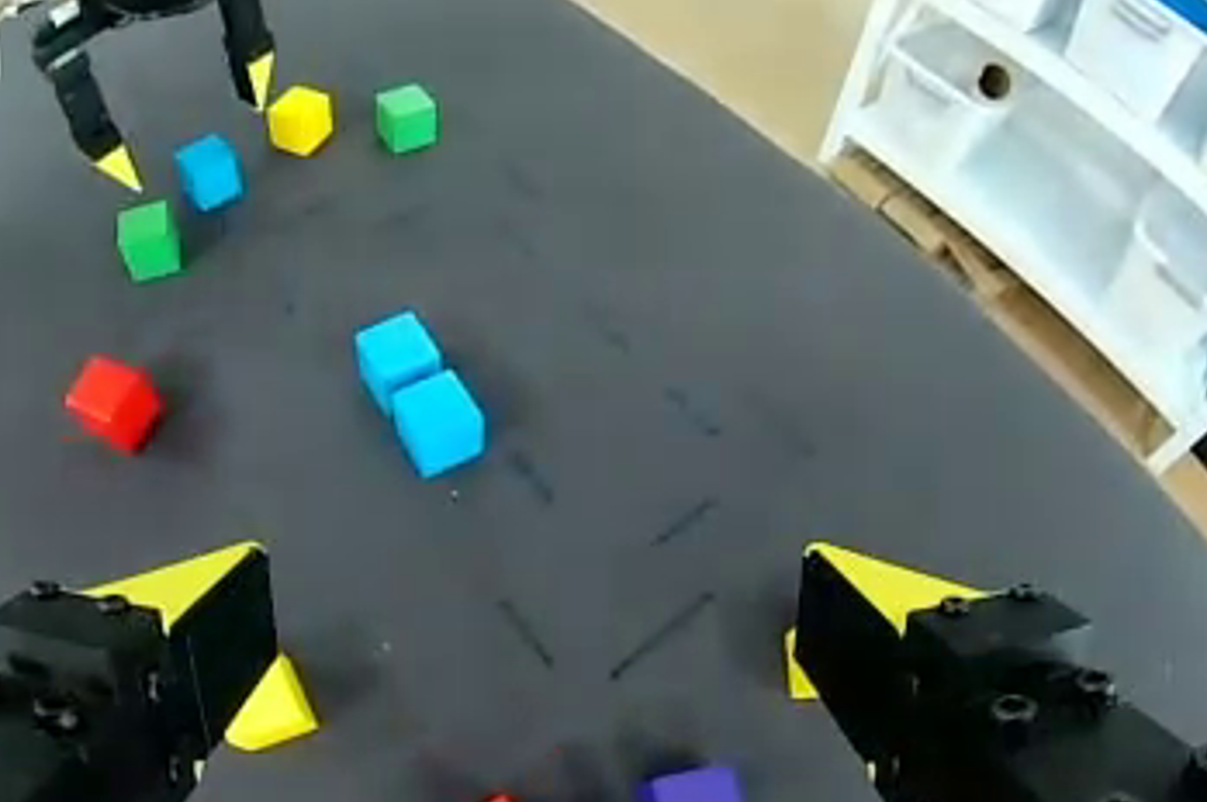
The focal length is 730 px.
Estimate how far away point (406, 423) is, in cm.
29.8
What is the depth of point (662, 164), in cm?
47.3
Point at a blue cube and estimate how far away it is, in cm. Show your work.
Location: (437, 413)
Opposite edges: (419, 382), (459, 462)
Apparent size = √((459 − 419)² + (462 − 382)²) = 89 px
Actual size ≈ 3.9 cm
Depth = focal length × actual size / apparent size = 730 × 3.9 / 89 = 32.0 cm
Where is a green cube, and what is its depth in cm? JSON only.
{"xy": [406, 108], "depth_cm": 44.3}
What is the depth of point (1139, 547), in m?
0.306
